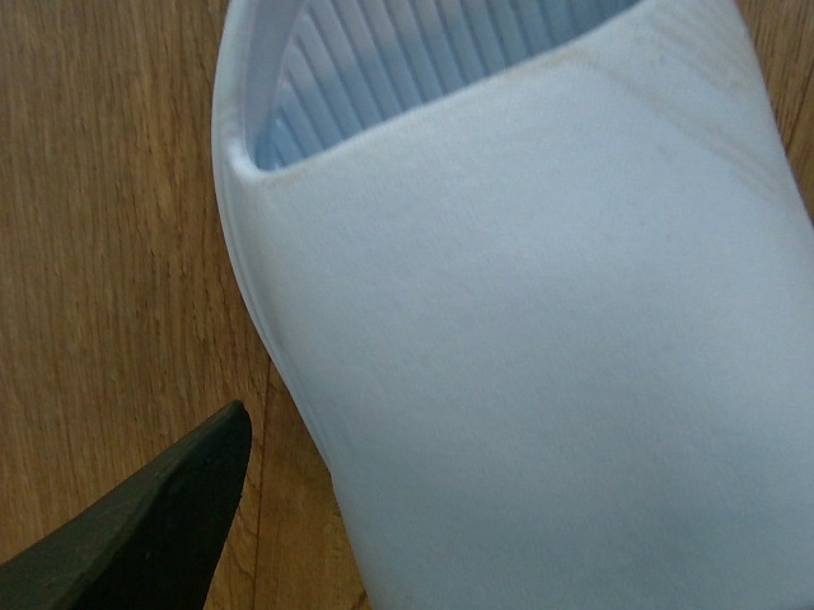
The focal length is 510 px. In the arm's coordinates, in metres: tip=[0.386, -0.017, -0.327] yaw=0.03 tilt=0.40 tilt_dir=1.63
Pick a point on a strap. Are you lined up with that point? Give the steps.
Strap: pixel (534, 357)
Where the gripper would land: (450, 419)
Offset right in the image ≈ 0.007 m
Offset up in the image ≈ 0.021 m
Image right, in the arm's axes = (cos(yaw), sin(yaw)) = (cos(0.03), sin(0.03)) = (1.000, 0.030)
Image up, in the arm's axes = (-sin(yaw), cos(yaw)) = (-0.030, 1.000)
Move = offset right × image right + offset up × image up = 0.007 × (1.000, 0.030) + 0.021 × (-0.030, 1.000) = (0.006, 0.021) m
Target = tip + move = (0.386, -0.017) + (0.006, 0.021) = (0.392, 0.004) m
Distance to move = √(0.006² + 0.021²) = 0.022 m
Lined up (within 0.02 m)? 0.022 ≥ 0.02, so no
